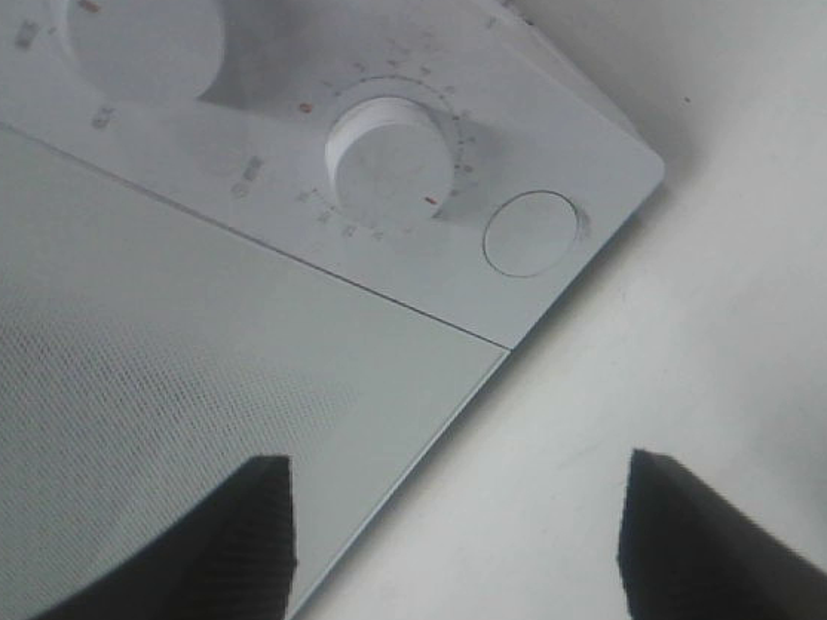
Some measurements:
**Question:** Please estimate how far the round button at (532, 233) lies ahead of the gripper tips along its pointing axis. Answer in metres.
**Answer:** 0.15 metres

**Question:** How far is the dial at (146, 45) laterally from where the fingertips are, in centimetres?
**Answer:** Left: 7 centimetres

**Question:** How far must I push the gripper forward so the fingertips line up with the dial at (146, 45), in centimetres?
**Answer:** 10 centimetres

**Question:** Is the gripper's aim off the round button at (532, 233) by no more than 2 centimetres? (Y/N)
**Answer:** N

